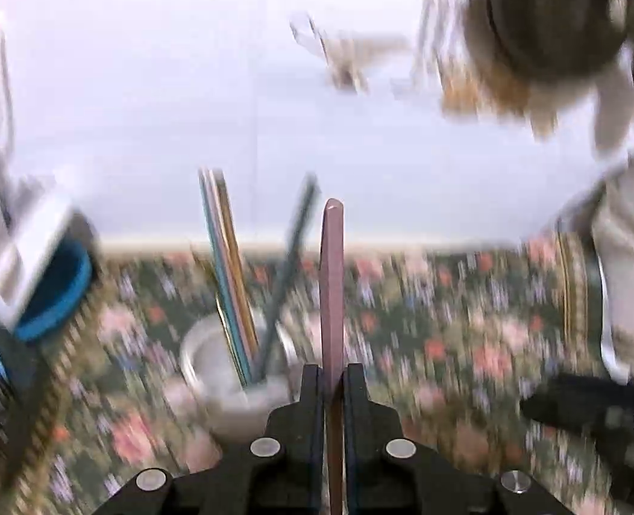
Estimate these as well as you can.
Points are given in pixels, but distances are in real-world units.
point [605, 57] to point [560, 190] dist ... 24.3 cm.
farther of point [273, 447] and point [238, 316] ... Point [238, 316].
which farther point [552, 68] vs point [163, 202] ... Point [163, 202].
point [129, 196] distance from viewpoint ... 44.3 cm.
point [605, 57] z distance from camera ... 31.0 cm.
point [560, 190] range from camera ... 50.0 cm.
point [552, 68] ↔ point [129, 196] distance ... 55.6 cm.
spatial distance point [163, 202] to point [238, 316] ... 23.6 cm.
